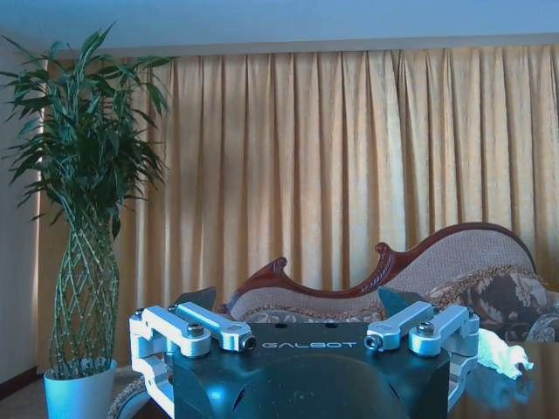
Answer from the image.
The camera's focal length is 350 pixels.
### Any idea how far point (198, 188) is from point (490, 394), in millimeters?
2253 millimeters

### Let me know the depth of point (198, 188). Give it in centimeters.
249.6 centimeters

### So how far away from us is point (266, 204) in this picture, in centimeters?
246.1 centimeters

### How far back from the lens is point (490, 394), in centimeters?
46.7 centimeters

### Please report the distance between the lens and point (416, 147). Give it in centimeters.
243.9 centimeters

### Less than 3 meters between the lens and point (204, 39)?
yes

